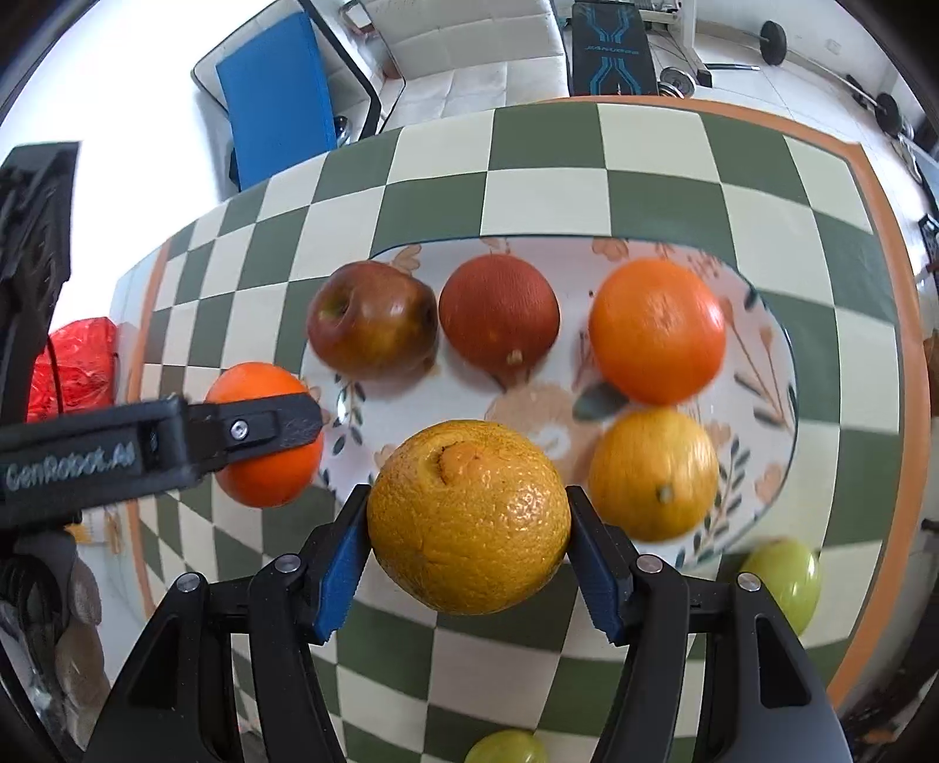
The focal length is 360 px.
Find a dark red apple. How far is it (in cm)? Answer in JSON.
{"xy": [373, 316], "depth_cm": 15.1}
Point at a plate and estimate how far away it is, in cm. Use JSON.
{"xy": [748, 411], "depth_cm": 13.9}
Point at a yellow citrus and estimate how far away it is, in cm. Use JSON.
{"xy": [468, 504], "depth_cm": 8.1}
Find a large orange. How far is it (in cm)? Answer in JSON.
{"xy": [657, 321], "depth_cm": 12.0}
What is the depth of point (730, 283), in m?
0.135
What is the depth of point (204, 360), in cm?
28.9
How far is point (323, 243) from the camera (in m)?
0.247
